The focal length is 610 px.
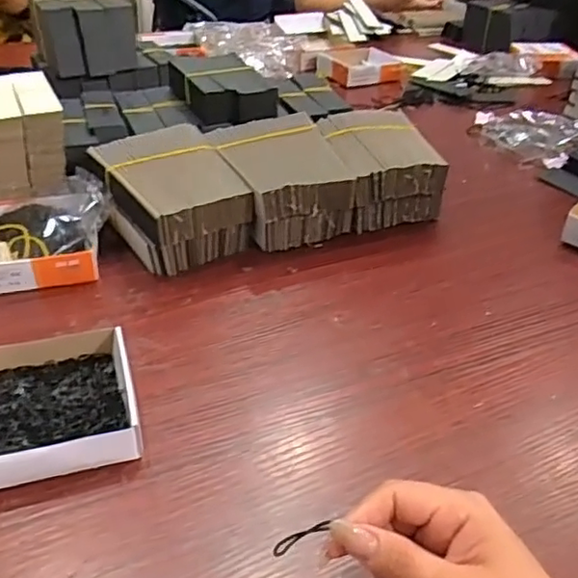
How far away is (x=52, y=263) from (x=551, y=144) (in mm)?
575

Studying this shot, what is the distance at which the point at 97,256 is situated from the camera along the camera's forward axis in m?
0.536

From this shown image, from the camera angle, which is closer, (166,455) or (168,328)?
(166,455)

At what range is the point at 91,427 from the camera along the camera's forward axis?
36.8 cm

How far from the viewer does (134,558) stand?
31.3 centimetres

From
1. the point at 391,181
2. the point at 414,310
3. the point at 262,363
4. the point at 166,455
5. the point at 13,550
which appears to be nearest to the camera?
the point at 13,550

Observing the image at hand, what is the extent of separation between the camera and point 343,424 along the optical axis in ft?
1.285

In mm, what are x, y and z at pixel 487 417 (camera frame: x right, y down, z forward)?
(132, 86, 405)

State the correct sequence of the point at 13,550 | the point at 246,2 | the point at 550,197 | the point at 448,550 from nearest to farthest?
the point at 448,550, the point at 13,550, the point at 550,197, the point at 246,2

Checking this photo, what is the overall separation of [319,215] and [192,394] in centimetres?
21.6

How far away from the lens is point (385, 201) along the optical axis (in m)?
0.574

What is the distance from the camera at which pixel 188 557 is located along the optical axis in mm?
314

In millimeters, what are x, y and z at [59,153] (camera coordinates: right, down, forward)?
(-213, -126, 564)

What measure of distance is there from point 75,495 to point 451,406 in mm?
241

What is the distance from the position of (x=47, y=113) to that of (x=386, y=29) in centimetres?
85.2

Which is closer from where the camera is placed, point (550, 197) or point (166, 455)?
point (166, 455)

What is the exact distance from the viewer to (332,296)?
504 millimetres

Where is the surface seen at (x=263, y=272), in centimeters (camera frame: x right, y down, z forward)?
(-2.2, -1.5, 53.4)

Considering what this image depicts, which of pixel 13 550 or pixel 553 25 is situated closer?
pixel 13 550

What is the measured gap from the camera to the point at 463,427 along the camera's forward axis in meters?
0.397

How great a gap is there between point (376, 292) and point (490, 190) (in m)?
0.259

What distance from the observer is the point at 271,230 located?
0.540 metres

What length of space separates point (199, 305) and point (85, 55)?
15.84 inches
